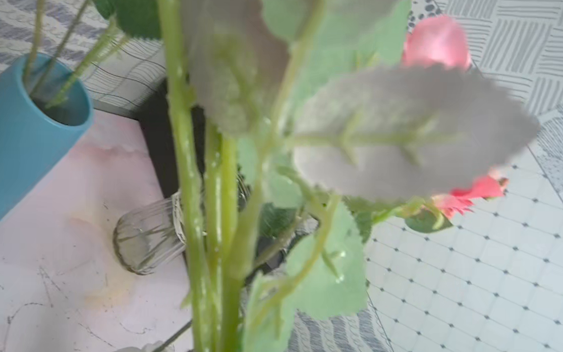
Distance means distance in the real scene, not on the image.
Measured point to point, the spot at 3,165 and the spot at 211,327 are 26.8cm apart.
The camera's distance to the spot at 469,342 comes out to 69.0cm.
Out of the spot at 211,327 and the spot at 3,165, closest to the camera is the spot at 211,327.
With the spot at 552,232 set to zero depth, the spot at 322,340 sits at 11.5cm.
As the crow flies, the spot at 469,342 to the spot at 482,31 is 51.8cm.
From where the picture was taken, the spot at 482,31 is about 69.6cm away.
